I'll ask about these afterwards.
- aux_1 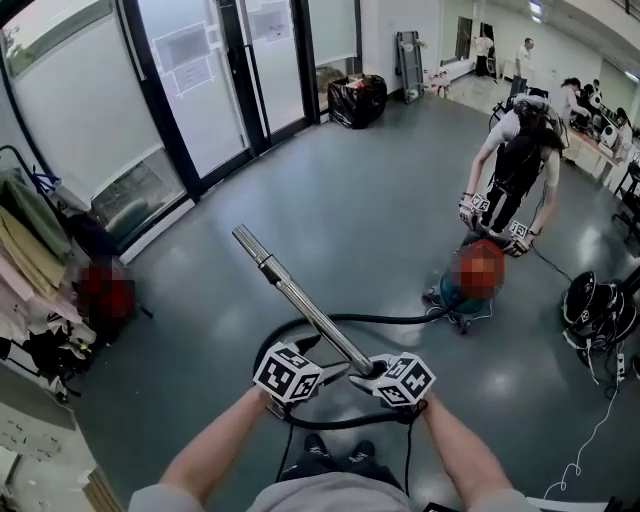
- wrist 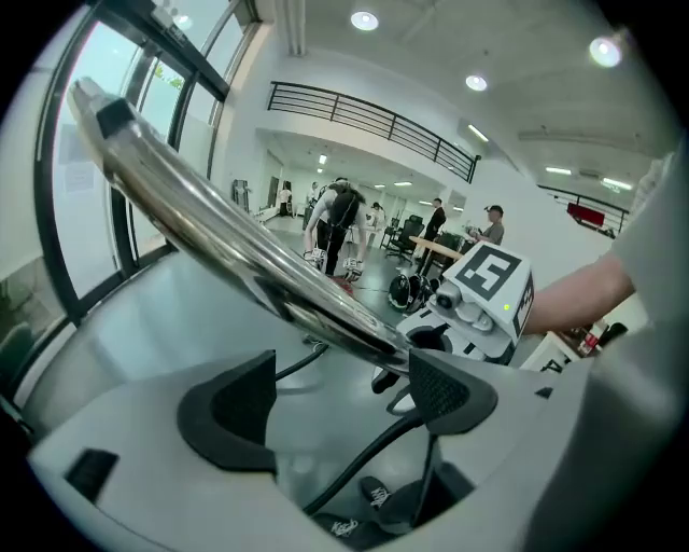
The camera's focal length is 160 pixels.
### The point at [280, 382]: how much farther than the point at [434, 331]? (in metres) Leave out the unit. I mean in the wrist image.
0.66

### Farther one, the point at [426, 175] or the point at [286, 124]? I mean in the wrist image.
point at [426, 175]

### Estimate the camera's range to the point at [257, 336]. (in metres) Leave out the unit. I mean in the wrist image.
1.07

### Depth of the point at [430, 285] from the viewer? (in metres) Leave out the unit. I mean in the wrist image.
1.80

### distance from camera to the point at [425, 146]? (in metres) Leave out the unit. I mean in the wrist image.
3.57

